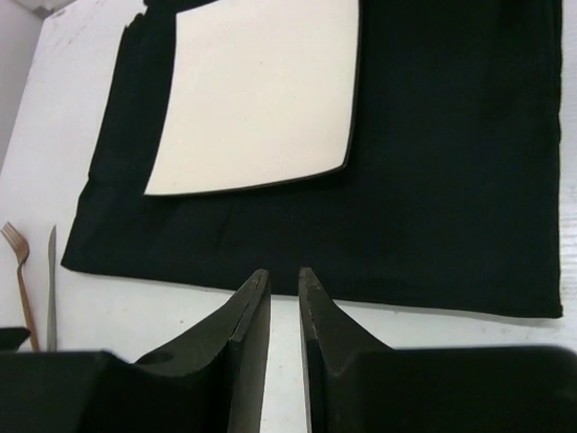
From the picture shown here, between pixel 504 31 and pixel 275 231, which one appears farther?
pixel 275 231

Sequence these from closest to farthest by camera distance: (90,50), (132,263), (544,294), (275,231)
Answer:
(544,294) < (275,231) < (132,263) < (90,50)

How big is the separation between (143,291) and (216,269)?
0.107m

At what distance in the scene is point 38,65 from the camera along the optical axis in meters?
0.698

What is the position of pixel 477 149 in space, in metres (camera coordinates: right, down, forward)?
(0.118, -0.042, 0.255)

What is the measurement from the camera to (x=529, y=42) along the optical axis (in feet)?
0.820

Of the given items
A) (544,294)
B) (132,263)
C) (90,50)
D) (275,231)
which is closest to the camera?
(544,294)

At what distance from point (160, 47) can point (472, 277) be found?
412 mm

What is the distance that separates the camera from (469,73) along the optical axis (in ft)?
0.888

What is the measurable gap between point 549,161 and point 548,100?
0.037m

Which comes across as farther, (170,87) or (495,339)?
(170,87)

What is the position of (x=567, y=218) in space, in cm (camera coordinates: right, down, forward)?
(15.9, 0.1, 22.9)

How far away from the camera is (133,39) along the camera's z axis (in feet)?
1.680

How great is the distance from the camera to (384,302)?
265mm

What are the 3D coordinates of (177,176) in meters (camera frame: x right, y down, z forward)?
(-0.103, -0.037, 0.387)

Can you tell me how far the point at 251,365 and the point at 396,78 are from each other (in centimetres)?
26.3

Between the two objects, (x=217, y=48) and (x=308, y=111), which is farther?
(x=217, y=48)

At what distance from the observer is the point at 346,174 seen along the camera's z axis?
0.303 meters

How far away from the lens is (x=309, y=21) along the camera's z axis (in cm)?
35.1

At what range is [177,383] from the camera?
4.3 cm

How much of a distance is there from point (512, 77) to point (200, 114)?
10.52 inches

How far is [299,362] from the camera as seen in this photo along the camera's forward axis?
11.67 inches

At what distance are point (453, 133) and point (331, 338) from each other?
0.223 meters
